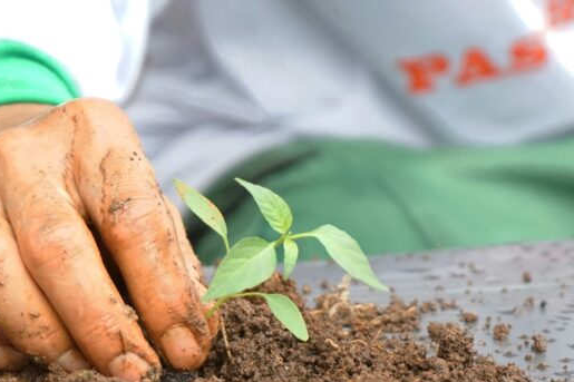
Input: Along the viewing direction, how far away is the seedling at (264, 254), in cm? Roughly is fine. Say it as you would aloud.
Output: Forty-one centimetres.
